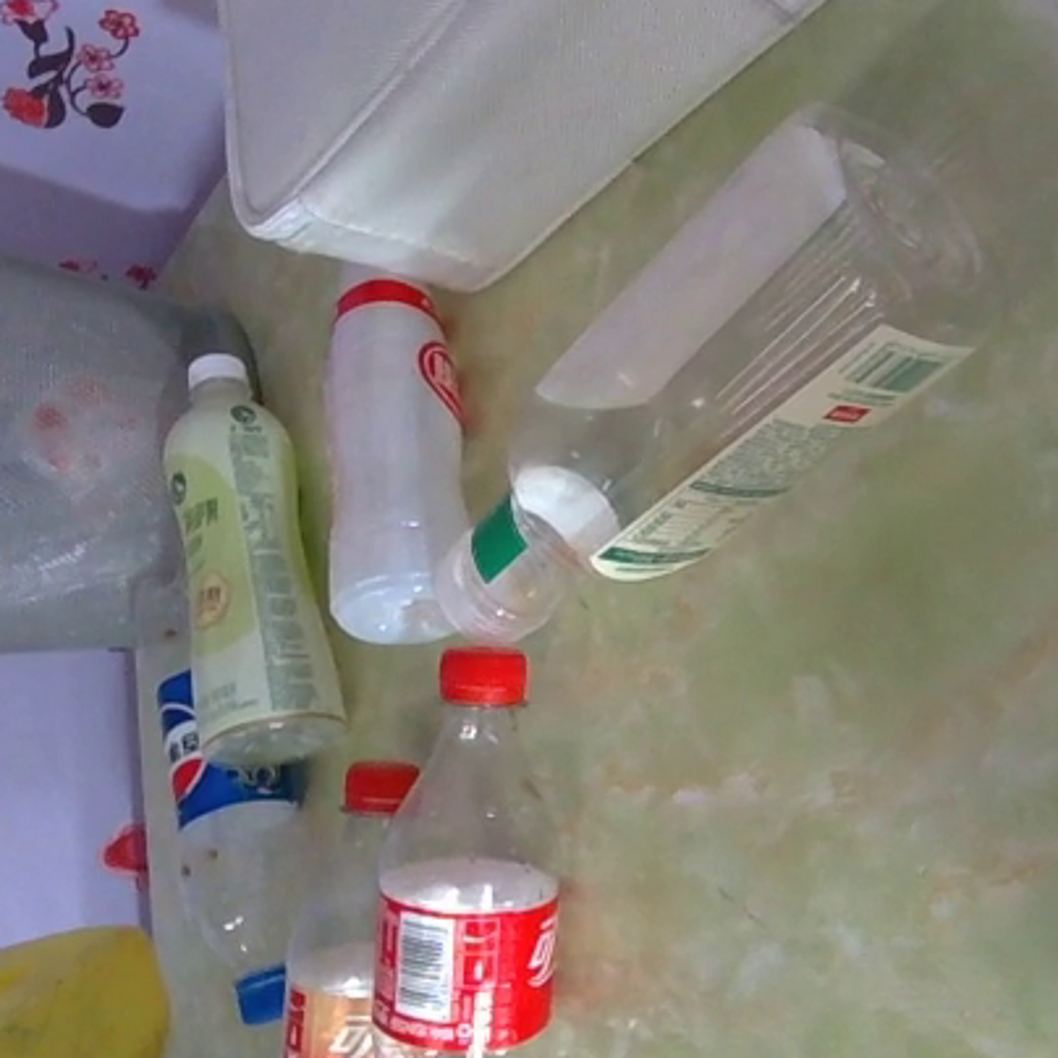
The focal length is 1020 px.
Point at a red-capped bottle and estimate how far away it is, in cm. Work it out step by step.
Location: (470, 889)
Edges: (381, 916), (556, 924)
Apparent size = sqrt((556 - 381)**2 + (924 - 916)**2) = 175 px
True size ~ 5.8 cm
Depth = focal length * true size / apparent size = 1020 * 5.8 / 175 = 33.8 cm
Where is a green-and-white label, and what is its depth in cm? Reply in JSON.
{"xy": [889, 365], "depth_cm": 22.8}
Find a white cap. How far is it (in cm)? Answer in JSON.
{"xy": [213, 365], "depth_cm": 54.2}
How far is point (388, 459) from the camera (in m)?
0.380
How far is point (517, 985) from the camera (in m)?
0.334
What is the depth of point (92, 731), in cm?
78.3
